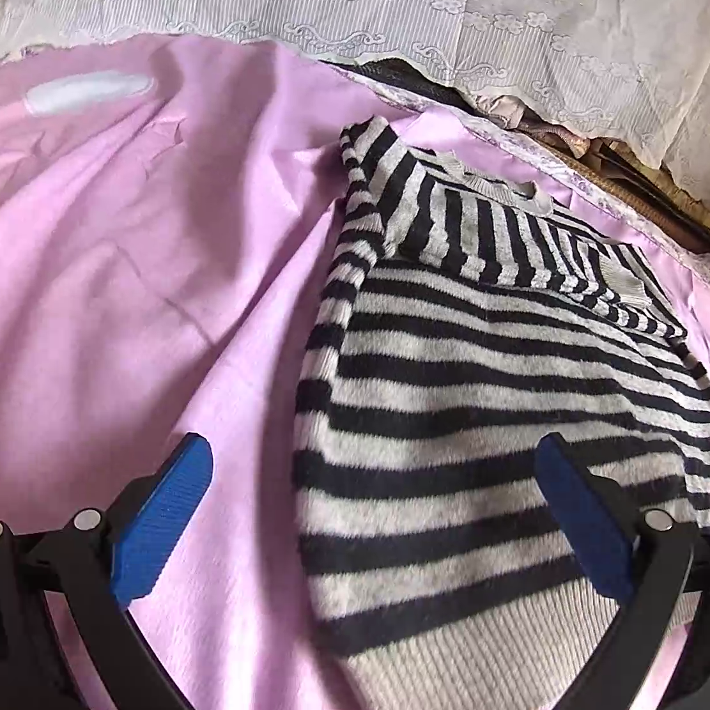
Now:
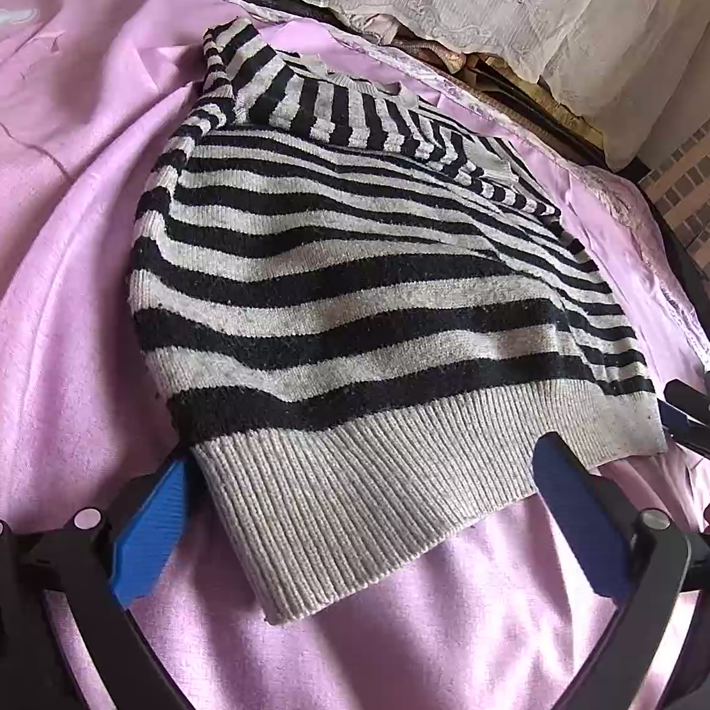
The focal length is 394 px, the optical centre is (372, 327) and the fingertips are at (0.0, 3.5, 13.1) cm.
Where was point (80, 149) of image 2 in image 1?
[226, 315]
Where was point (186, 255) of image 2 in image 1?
[347, 448]
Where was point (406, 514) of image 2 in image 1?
[516, 692]
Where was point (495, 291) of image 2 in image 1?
[630, 474]
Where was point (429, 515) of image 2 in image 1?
[533, 692]
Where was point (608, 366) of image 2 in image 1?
out of view
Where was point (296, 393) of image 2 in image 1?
[443, 585]
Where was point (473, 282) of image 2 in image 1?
[612, 467]
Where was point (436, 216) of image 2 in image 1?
[581, 374]
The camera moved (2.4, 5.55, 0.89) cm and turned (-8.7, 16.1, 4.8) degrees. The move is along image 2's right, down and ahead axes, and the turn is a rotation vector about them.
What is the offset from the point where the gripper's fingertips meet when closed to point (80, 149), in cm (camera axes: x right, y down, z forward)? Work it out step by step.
Match in image 1: (226, 315)
Lens distortion: too large to triangulate
Depth by eye ≈ 12.1 cm
Right of the camera ≈ -12.5 cm
Down from the camera ≈ -7.7 cm
Offset = (right, down, depth) - fingertips = (-12.5, -7.7, 12.1) - (0.0, 3.5, 13.1) = (-12.5, -11.2, -1.0) cm
Between the fingers? no
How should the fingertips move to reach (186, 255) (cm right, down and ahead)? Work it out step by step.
Match in image 1: (347, 448)
Lens distortion: too large to triangulate
Depth by eye ≈ 14.0 cm
Right of the camera ≈ -7.3 cm
Down from the camera ≈ -2.8 cm
Offset = (right, down, depth) - fingertips = (-7.3, -2.8, 14.0) - (0.0, 3.5, 13.1) = (-7.3, -6.3, 0.9) cm
Between the fingers? no
